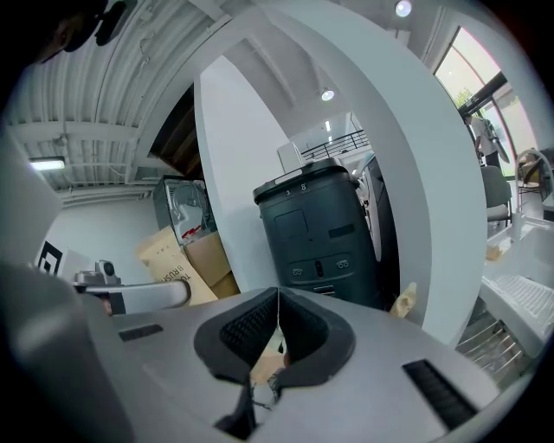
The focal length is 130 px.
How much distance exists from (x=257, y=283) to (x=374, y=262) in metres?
0.69

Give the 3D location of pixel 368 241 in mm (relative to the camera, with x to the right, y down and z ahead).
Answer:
(423, 92, 548)

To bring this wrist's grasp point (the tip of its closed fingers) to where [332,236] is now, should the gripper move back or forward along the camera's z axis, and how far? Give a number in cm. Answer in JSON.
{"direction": "forward", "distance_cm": 45.9}

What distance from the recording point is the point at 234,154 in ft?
2.98

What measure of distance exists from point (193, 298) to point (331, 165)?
585mm

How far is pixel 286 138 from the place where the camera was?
108.74 inches

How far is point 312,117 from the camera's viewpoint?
14.344 ft

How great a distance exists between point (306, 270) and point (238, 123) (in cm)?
139.9

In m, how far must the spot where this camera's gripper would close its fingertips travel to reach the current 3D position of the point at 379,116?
0.43

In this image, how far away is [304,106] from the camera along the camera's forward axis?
4034 mm

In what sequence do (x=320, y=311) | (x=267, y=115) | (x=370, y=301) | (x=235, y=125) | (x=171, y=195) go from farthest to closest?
(x=267, y=115), (x=171, y=195), (x=235, y=125), (x=370, y=301), (x=320, y=311)

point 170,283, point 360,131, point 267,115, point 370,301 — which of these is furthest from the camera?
point 360,131

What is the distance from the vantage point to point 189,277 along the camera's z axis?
0.12 metres

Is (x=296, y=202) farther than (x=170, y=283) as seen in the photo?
Yes

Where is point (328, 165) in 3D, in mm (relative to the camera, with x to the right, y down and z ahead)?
(203, -234, 494)

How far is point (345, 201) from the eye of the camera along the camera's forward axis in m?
0.55

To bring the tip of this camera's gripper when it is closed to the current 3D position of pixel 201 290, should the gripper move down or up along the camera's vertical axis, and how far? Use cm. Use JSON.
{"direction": "down", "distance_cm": 1.9}

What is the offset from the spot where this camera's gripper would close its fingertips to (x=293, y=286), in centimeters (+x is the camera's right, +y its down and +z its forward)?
(8.3, 30.2, 56.9)

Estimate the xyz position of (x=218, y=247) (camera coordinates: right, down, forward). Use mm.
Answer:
(-360, 152, 730)

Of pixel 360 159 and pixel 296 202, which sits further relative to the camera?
pixel 360 159

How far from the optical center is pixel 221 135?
81.5 cm

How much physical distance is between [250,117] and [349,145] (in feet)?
16.17

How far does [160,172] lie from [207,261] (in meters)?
2.45

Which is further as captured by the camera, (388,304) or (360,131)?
(360,131)

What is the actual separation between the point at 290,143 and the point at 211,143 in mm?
1379

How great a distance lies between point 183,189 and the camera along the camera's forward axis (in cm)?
131.9

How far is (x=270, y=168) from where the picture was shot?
1453mm
